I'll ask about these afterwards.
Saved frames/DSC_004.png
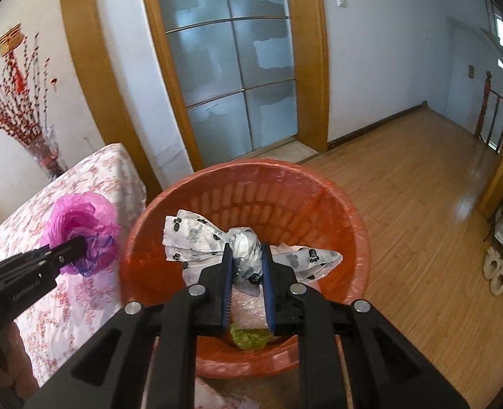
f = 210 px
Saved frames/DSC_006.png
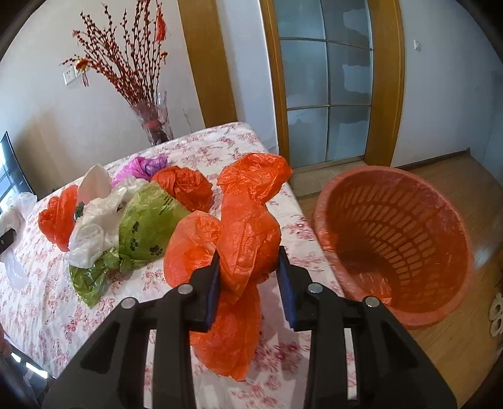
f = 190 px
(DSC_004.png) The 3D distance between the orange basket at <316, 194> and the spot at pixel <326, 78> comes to 1.296 m.
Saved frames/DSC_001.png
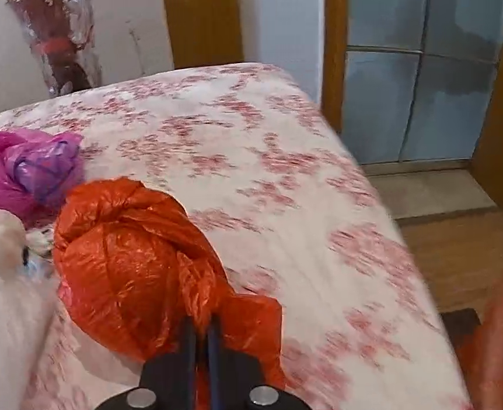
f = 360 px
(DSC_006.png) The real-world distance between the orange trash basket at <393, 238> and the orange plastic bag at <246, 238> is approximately 0.409 m.
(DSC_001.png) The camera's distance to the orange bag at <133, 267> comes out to 0.115 m.
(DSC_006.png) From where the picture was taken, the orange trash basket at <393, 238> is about 0.343 m away.
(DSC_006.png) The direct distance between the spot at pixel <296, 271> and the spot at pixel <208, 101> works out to 0.895 m.
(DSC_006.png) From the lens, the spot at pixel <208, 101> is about 0.788 m away.
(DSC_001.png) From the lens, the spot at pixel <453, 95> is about 1.293 m away.
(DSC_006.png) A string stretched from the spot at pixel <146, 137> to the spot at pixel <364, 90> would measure 1.593 m.
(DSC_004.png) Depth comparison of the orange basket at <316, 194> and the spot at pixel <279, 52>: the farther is the spot at pixel <279, 52>.
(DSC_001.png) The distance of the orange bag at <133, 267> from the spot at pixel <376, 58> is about 1.276 m.
